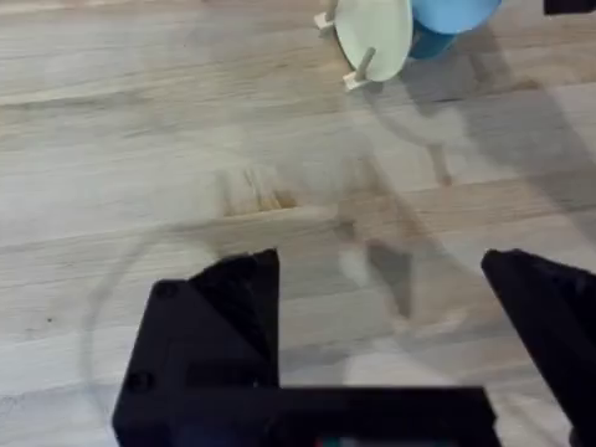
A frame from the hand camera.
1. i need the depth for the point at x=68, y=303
16.7 inches
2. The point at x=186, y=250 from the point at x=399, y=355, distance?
9.3 inches
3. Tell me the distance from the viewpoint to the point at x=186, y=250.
17.3 inches
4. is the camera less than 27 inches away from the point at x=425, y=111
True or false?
true
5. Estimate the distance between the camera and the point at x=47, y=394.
16.3 inches
